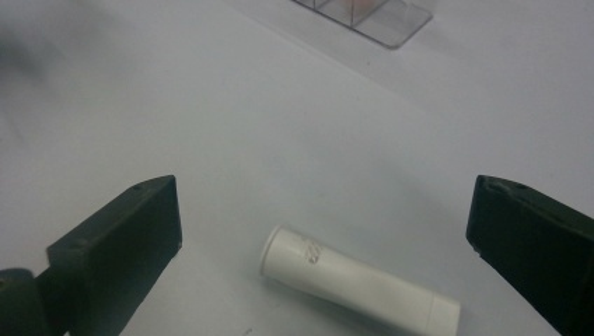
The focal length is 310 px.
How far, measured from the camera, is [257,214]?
0.18 metres

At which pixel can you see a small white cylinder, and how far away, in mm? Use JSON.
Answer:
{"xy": [357, 284], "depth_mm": 132}

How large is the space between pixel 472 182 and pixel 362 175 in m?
0.06

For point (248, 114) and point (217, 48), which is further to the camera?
point (217, 48)

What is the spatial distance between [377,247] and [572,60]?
0.20 metres

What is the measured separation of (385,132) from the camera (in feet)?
0.65

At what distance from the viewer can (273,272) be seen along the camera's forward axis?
141 mm

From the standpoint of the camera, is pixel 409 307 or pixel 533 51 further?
pixel 533 51

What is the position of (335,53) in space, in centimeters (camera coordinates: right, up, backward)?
(3.1, 9.1, -24.0)

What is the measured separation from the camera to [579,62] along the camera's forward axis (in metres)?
0.21

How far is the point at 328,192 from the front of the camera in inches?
7.07

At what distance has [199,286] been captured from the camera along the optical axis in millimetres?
159

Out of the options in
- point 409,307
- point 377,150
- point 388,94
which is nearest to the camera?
point 409,307

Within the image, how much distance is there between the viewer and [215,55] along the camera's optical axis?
0.25 m

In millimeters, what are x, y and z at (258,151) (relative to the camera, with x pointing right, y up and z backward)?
(-24, 11, -199)

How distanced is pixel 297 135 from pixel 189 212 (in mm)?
83

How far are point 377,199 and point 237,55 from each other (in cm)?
16.5

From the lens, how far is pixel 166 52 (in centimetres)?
26.1
